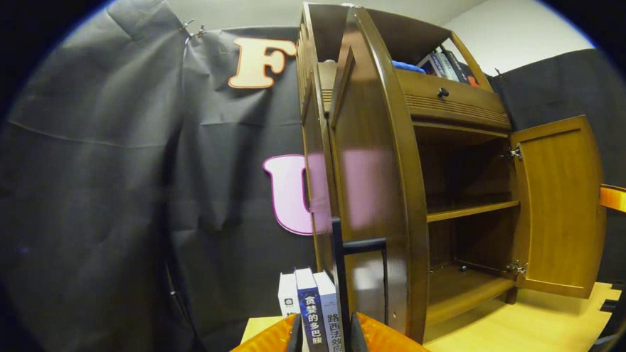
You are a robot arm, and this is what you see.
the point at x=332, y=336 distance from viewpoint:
0.334 meters
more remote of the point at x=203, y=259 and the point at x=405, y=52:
the point at x=405, y=52
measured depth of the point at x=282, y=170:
0.715 meters
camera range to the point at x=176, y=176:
0.509 meters
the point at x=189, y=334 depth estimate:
0.403 meters
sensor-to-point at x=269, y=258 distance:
0.664 meters
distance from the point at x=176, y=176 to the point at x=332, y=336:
0.555 meters
